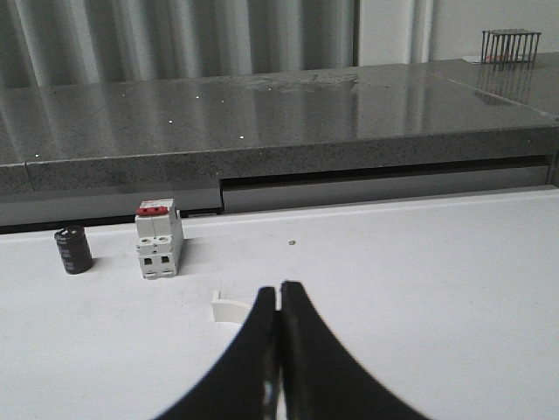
- How far away does the surface at (168, 244) sit from the point where this was shot? Report lengths in cm. No need to be exact.
- Somewhere near 45 cm.
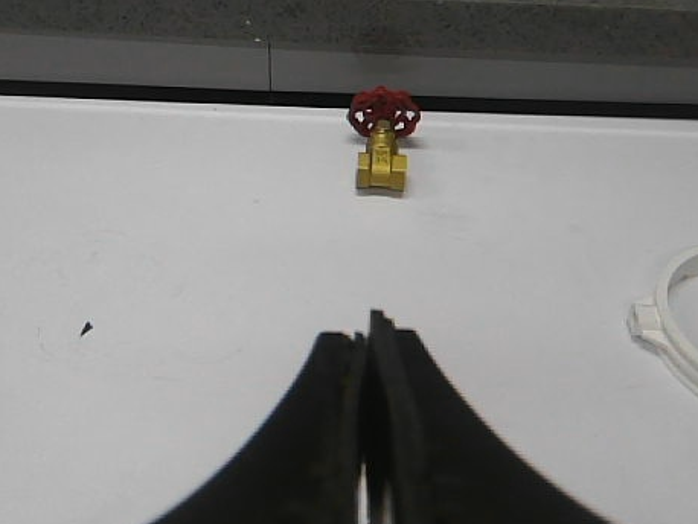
- How far away does the surface at (51, 131) sit from the point where this was shot? Report lengths in cm. No need to be exact.
- Somewhere near 55 cm.
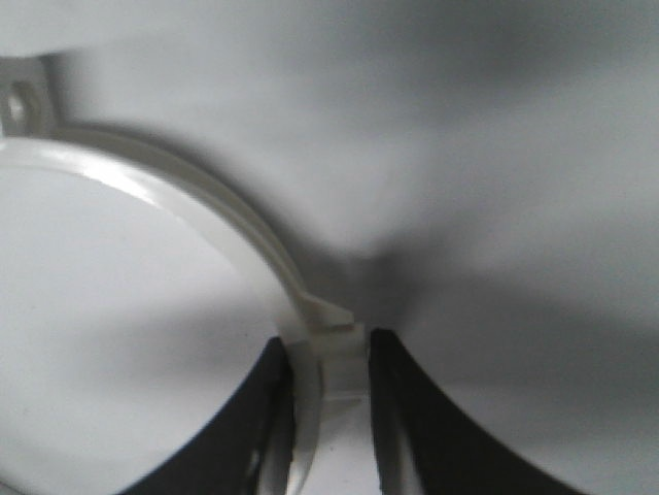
- How far away does the surface at (486, 278) sit from the point where this was shot? Report lengths in cm. No need to be exact.
- Somewhere near 12 cm.
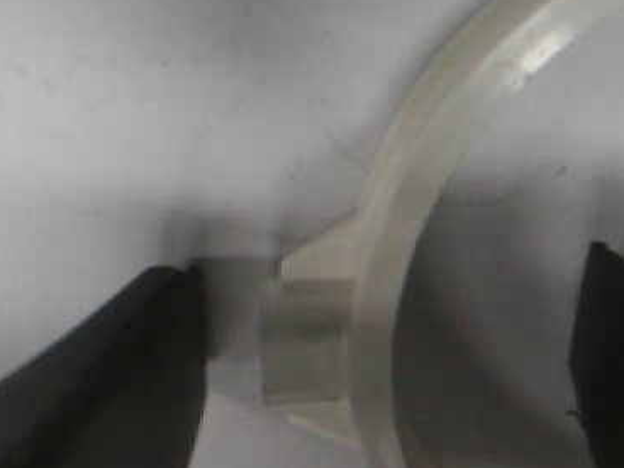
- How far away does the surface at (92, 384) sit from the point where this was shot? Report lengths in cm. No need to be exact.
- Somewhere near 9 cm.
